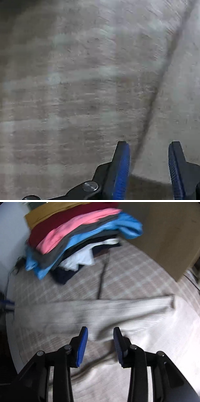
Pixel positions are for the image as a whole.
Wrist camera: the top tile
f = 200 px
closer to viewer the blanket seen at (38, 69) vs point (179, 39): Point (179, 39)
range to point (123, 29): 18 centimetres
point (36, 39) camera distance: 20 centimetres
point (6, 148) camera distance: 18 centimetres
